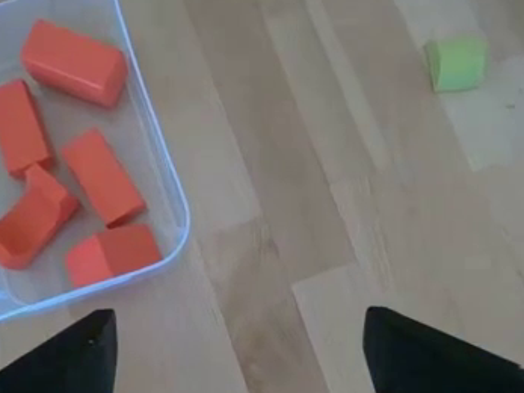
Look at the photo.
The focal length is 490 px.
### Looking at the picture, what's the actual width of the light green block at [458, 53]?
3.9 cm.

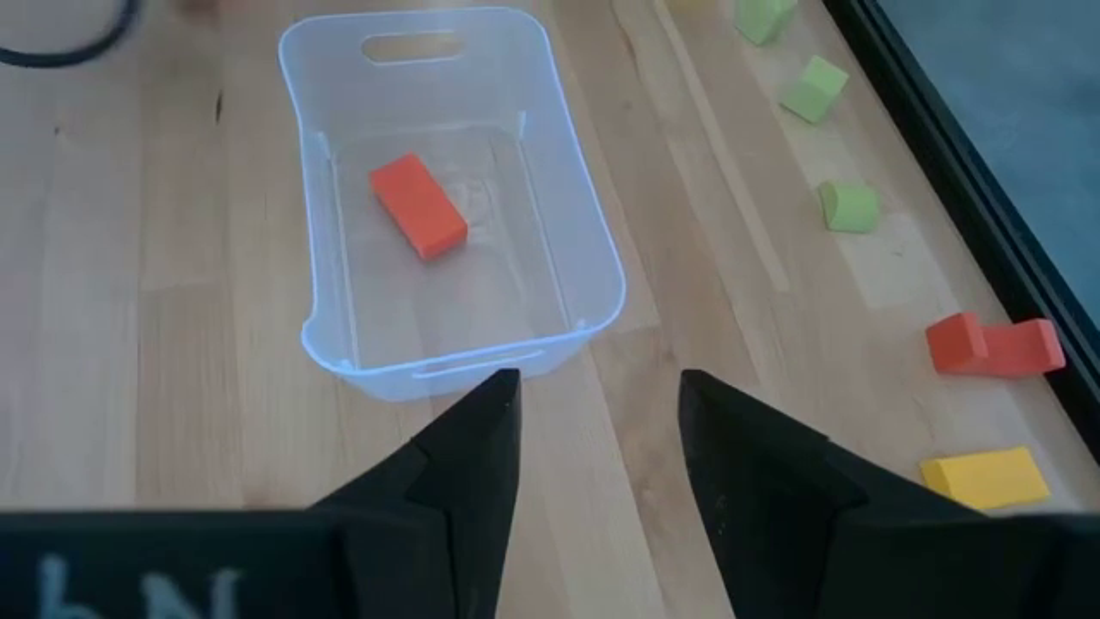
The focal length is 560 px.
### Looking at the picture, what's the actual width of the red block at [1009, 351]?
3.1 cm.

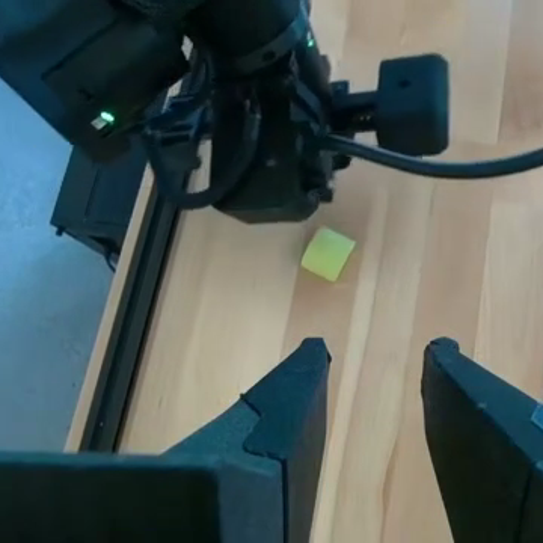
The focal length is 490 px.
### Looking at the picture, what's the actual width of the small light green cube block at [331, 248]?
3.3 cm.

